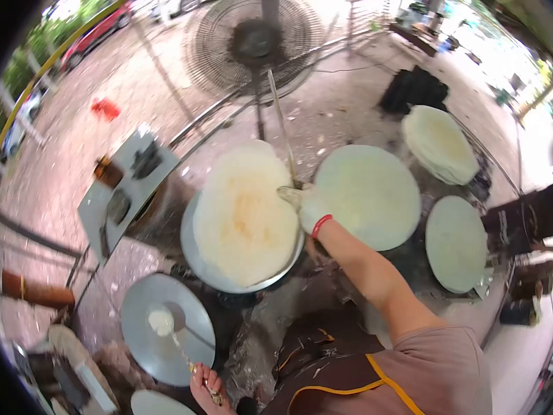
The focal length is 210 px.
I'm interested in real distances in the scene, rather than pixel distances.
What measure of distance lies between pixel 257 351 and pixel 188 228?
1063mm

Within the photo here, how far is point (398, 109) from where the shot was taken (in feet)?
5.53

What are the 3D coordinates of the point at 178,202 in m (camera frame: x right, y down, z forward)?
(-0.397, -0.022, 0.794)

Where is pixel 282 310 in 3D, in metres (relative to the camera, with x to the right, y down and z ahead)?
(0.028, 0.660, 1.253)

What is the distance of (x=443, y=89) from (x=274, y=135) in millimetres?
1755

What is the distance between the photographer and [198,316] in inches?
21.73

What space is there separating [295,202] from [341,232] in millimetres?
108

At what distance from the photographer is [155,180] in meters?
0.62

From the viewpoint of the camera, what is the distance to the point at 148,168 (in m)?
0.61

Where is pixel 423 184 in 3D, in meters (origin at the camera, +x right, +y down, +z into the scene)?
(1.160, -0.192, 1.393)

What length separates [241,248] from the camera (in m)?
0.54

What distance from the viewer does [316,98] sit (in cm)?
196.7

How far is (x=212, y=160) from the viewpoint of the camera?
165.3 centimetres

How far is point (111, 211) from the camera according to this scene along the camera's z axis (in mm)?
575

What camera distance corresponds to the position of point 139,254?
1446 millimetres
